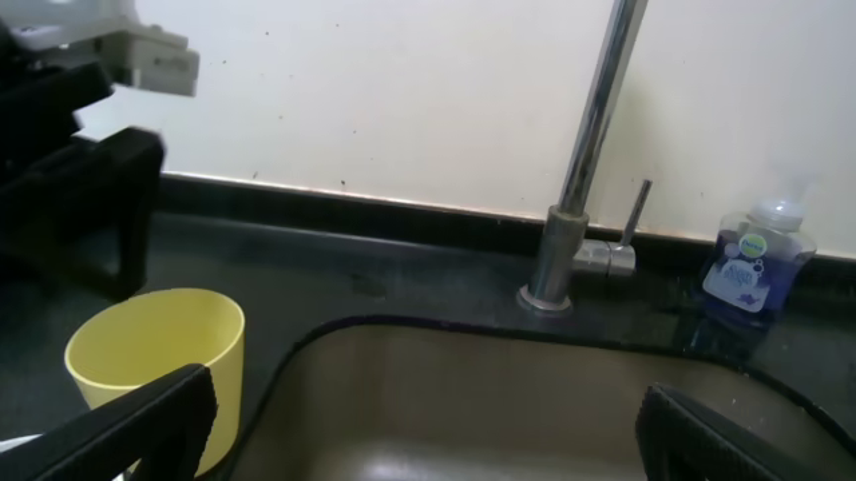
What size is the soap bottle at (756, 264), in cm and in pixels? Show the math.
Actual size ≈ 13.1 cm
Edge pixels: (735, 322), (783, 196)
Apparent size = √((783 − 735)² + (322 − 196)²) = 135 px
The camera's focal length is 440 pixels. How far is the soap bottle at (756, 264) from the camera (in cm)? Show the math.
Depth = focal length × actual size ÷ apparent size = 440 × 13.1 ÷ 135 = 42.7 cm
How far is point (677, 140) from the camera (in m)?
0.47
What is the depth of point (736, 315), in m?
0.44
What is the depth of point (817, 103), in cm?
44.9
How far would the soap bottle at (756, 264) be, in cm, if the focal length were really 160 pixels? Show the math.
Depth = focal length × actual size ÷ apparent size = 160 × 13.1 ÷ 135 = 15.5 cm
